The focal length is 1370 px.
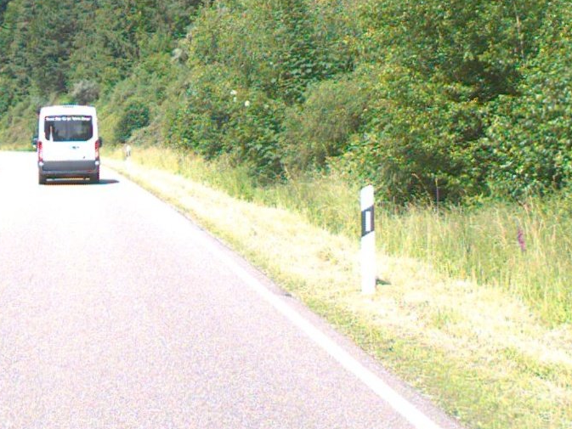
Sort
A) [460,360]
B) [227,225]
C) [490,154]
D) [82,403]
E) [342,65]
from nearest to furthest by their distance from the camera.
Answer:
[82,403] → [460,360] → [490,154] → [227,225] → [342,65]

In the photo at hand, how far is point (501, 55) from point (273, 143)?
15.7 m

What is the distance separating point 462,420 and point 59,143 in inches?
1429

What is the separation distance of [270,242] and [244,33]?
19827 mm

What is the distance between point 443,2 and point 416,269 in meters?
5.48

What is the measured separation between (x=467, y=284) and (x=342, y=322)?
2.79 m

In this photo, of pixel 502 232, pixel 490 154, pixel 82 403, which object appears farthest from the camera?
pixel 490 154

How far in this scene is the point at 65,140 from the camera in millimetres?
43139

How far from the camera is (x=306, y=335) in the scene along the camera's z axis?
11019 millimetres

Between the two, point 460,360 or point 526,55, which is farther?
point 526,55

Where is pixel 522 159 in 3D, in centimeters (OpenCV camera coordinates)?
(314, -73, 1900)

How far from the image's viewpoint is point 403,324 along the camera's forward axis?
457 inches

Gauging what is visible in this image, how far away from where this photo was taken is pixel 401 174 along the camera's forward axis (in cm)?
2267

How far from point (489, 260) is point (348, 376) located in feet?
22.0

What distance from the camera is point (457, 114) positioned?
67.4 feet

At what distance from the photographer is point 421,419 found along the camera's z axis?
7.83 meters

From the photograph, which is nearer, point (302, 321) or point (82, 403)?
point (82, 403)

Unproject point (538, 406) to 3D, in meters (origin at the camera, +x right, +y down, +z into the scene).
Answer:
(1.46, 1.06, 8.37)

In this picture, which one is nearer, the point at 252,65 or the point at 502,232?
the point at 502,232

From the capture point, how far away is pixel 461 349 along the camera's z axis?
34.9 feet

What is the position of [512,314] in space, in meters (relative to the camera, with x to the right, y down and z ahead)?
(1.96, 0.83, 12.49)

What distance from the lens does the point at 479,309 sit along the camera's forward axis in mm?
12782

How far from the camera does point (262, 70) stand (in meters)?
37.2
